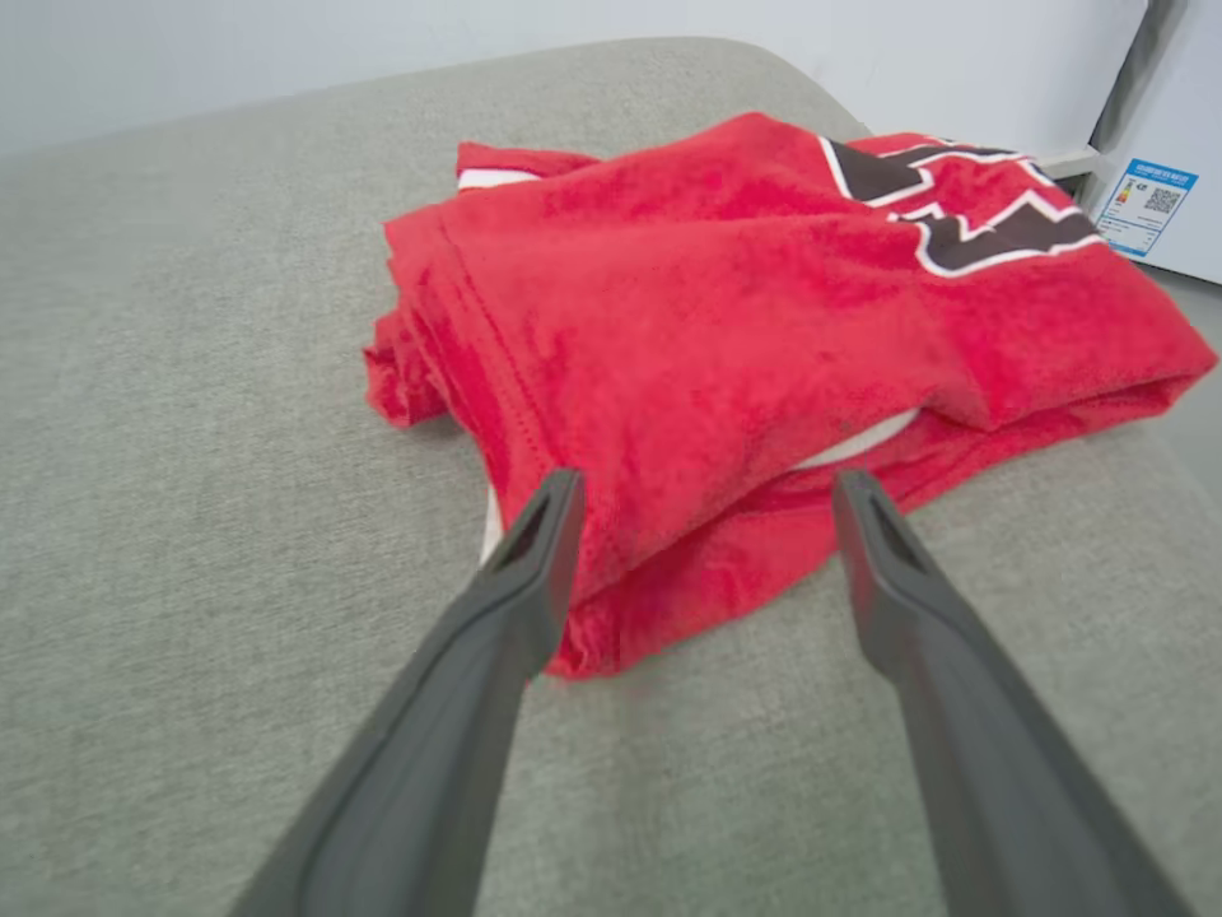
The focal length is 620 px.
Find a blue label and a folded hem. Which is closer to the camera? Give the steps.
Blue label: at (1141, 203), depth ≈ 69.7 cm
Folded hem: at (676, 599), depth ≈ 14.4 cm
Compare the depths: 14.4 < 69.7
Closer to the camera: folded hem
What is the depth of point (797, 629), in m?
0.148
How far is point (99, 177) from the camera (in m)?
0.262
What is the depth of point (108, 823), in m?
0.121
